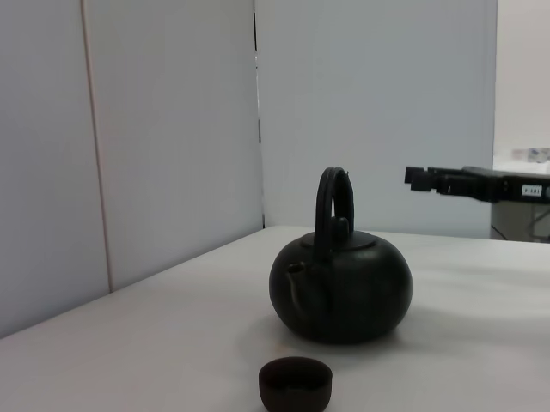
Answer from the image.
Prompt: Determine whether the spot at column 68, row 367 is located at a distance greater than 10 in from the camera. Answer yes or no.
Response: Yes.

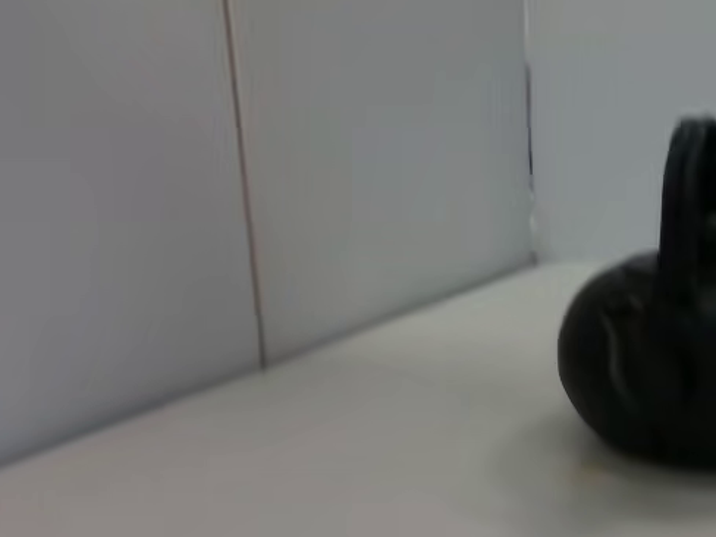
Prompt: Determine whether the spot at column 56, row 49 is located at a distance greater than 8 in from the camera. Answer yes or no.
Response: Yes.

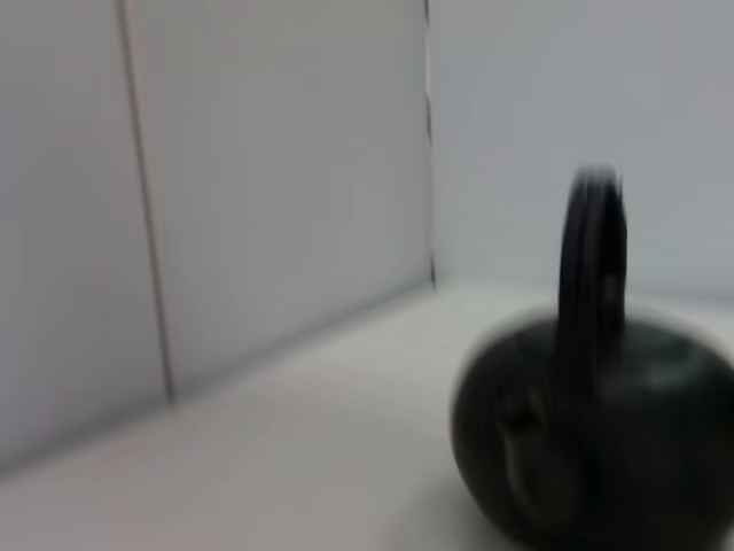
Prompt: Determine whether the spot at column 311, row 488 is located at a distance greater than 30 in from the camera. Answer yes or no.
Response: No.

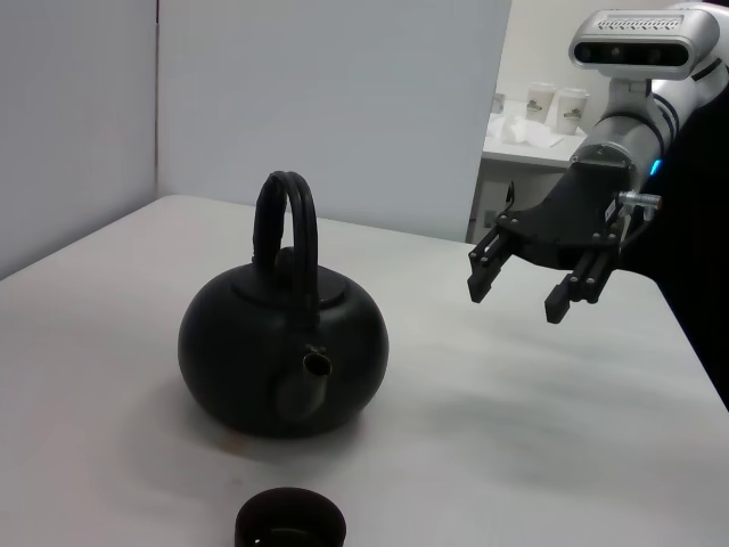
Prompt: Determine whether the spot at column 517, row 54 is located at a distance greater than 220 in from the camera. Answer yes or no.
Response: No.

